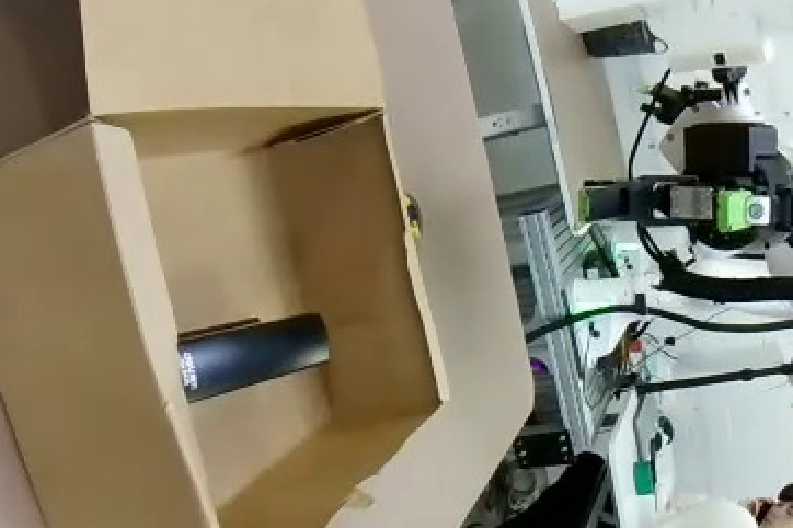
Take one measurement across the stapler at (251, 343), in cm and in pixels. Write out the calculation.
Real span ≈ 3.1 cm
Edges: (246, 319), (260, 384)
Span in the image = √((260 − 246)² + (384 − 319)²) = 66 px
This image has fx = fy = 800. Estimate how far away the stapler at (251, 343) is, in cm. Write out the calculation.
Distance = focal length × real span ÷ span in the image = 800 × 3.1 ÷ 66 = 37.6 cm
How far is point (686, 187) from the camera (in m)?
0.488
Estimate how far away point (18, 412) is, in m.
0.281
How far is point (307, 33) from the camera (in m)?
0.362
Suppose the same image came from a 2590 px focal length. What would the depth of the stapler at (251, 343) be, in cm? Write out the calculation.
Distance = focal length × real span ÷ span in the image = 2590 × 3.1 ÷ 66 = 121.7 cm
